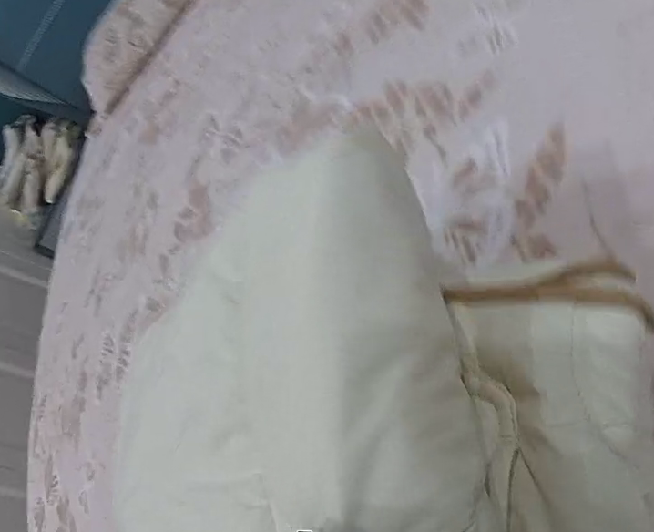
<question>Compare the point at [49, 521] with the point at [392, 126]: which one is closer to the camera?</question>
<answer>The point at [392, 126].</answer>
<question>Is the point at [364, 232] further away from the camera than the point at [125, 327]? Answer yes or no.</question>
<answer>No.</answer>
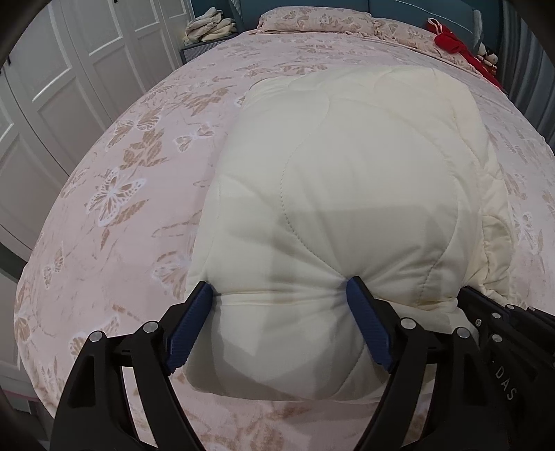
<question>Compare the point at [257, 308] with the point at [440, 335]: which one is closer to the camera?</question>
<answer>The point at [440, 335].</answer>
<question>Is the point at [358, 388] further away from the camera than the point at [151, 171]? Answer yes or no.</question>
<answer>No.</answer>
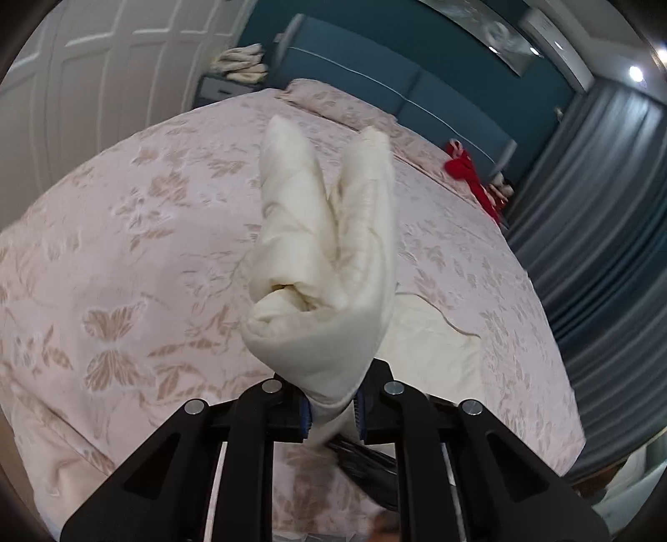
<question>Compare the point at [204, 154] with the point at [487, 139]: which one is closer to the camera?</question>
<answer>The point at [204, 154].</answer>
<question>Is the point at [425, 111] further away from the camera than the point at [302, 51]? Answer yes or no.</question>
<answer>Yes.</answer>
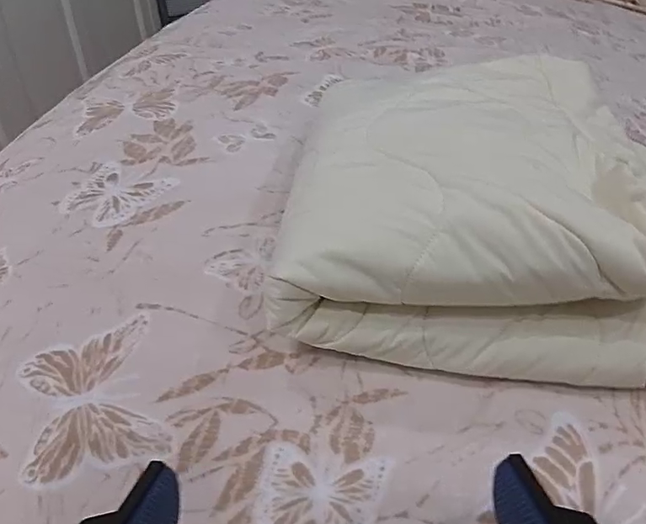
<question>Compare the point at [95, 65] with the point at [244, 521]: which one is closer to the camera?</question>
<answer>The point at [244, 521].</answer>
